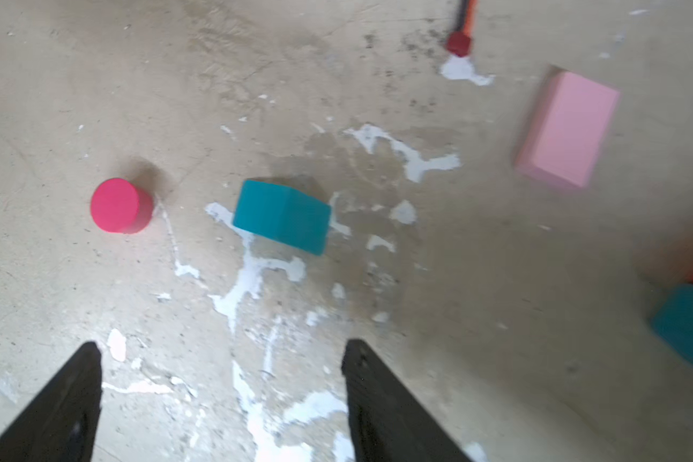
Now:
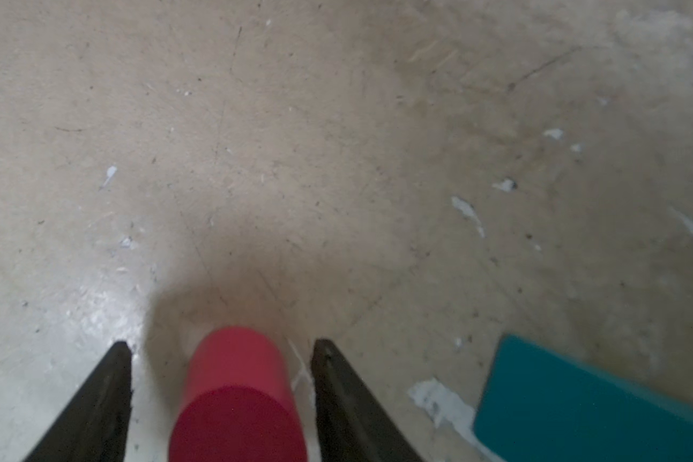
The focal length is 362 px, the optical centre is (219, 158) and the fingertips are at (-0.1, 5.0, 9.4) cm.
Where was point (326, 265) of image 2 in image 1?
[170, 158]
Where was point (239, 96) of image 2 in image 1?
[134, 92]
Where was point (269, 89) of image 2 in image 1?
[147, 88]
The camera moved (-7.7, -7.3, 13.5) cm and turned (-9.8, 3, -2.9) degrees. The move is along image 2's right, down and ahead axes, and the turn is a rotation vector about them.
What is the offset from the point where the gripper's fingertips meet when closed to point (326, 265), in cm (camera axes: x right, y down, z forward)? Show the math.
Same point in image 1: (170, 158)
Lens distortion: small
With the camera's turn undone = (170, 158) rotated by (9.8, -3, 2.9) degrees = (151, 92)
Disparity in x = 151 - 326 = -175 px
Pixels from centre = 151 - 219 = -68 px
Depth = (focal length * move right - pixels from centre * move ahead) / disparity = (362 * (-7.7) - (-68) * 13.5) / (-175) = (-2787.4 - (-918)) / (-175) = -1869.4 / (-175) = 10.7 cm
Right of the camera: about 3.2 cm
Down from the camera: about 3.0 cm
Offset = (right, down, depth) - fingertips = (3.2, 3.0, 10.7) - (-0.1, 5.0, 9.4) = (3.3, -2.0, 1.3) cm
Between the fingers? no
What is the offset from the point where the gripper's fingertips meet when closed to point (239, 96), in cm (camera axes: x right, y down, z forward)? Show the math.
Same point in image 1: (134, 92)
Lens distortion: small
With the camera's turn undone = (134, 92) rotated by (9.8, -3, 2.9) degrees = (114, 19)
Disparity in x = 114 - 239 = -125 px
Pixels from centre = 114 - 219 = -105 px
Depth = (focal length * move right - pixels from centre * move ahead) / disparity = (362 * (-7.7) - (-105) * 13.5) / (-125) = (-2787.4 - (-1417.5)) / (-125) = -1369.9 / (-125) = 11.0 cm
Right of the camera: about 0.6 cm
Down from the camera: about -1.7 cm
Offset = (right, down, depth) - fingertips = (0.6, -1.7, 11.0) - (-0.1, 5.0, 9.4) = (0.7, -6.7, 1.6) cm
Between the fingers? no
